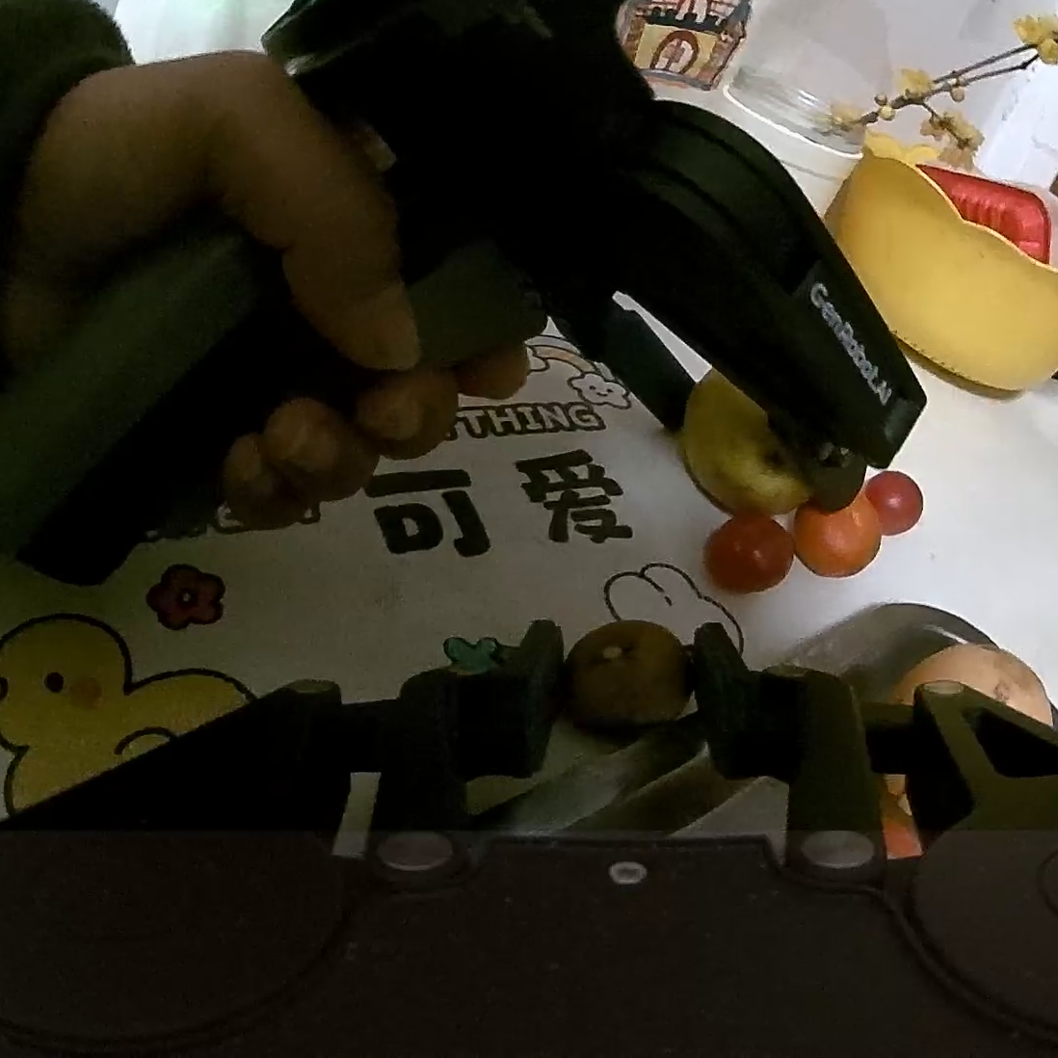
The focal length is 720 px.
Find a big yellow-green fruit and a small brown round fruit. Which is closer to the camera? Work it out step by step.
Big yellow-green fruit: at (734, 455), depth ≈ 21.5 cm
Small brown round fruit: at (627, 673), depth ≈ 13.3 cm
Compare the depths: 13.3 < 21.5
Answer: small brown round fruit
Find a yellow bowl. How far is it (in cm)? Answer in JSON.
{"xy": [954, 290], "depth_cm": 34.9}
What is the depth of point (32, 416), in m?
0.089
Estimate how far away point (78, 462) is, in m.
0.096
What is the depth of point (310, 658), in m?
0.149
